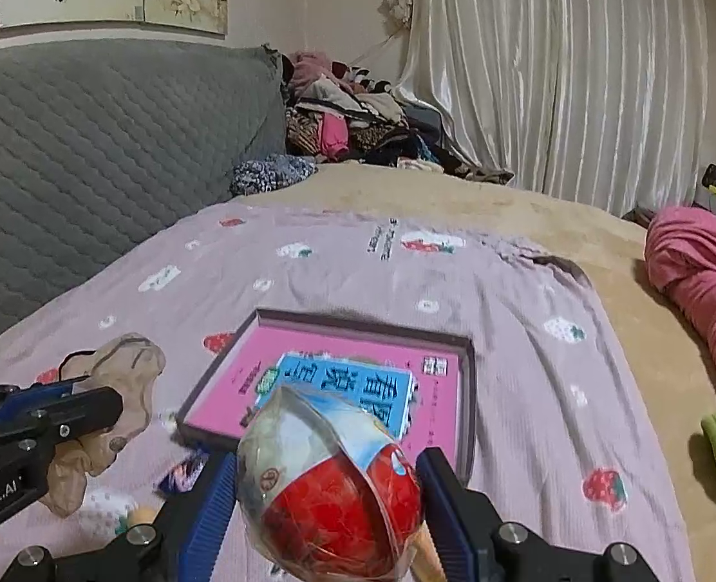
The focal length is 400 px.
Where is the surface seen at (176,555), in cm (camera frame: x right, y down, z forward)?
(-3.5, 5.0, 5.8)

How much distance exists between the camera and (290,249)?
782 mm

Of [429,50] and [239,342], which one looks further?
[429,50]

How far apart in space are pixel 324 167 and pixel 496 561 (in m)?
1.715

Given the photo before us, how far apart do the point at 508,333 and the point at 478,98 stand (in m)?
2.255

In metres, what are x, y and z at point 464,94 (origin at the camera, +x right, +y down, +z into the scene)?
(0.697, -1.296, 2.285)

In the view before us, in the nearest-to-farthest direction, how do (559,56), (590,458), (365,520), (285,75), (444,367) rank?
1. (365,520)
2. (590,458)
3. (444,367)
4. (285,75)
5. (559,56)

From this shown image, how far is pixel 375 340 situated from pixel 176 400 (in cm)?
27.0

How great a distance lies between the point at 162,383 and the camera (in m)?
0.441

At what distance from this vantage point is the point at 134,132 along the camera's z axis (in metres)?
0.865

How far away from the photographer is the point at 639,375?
493 millimetres

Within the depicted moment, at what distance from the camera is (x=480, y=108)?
231.1 cm

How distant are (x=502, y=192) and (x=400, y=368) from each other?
46.22 inches

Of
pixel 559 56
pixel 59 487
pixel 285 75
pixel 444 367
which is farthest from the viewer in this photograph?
pixel 559 56

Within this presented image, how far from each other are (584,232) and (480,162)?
59.53 inches

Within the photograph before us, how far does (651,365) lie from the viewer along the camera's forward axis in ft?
1.690

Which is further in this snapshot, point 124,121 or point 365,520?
point 124,121

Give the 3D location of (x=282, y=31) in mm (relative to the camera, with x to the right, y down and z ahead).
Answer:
(-420, -1653, 2059)

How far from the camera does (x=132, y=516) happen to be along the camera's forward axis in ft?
0.851

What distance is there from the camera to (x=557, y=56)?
6.609 ft

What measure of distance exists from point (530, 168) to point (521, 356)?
7.583 ft

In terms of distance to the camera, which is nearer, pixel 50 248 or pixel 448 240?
pixel 50 248

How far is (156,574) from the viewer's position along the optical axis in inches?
2.08
